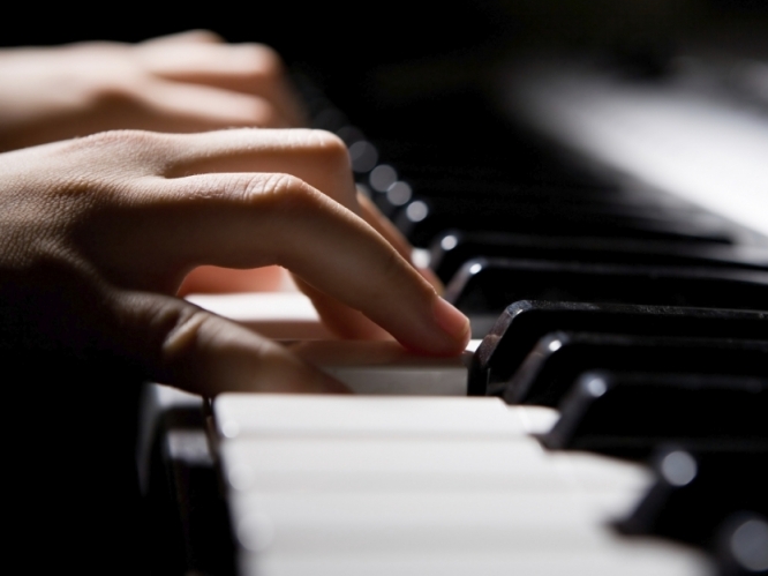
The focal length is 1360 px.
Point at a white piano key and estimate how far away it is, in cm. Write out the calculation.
Location: (382, 457)
Edges: (223, 457), (546, 457)
Apparent span = 546 - 223 = 323 px
Real span: about 4.8 cm
Depth = focal length * real span / apparent span = 1360 * 4.8 / 323 = 20.2 cm
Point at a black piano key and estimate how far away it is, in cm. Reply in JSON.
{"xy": [635, 286], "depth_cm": 29.1}
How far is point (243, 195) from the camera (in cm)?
24.4
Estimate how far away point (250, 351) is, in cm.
22.9
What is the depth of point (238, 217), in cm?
24.4
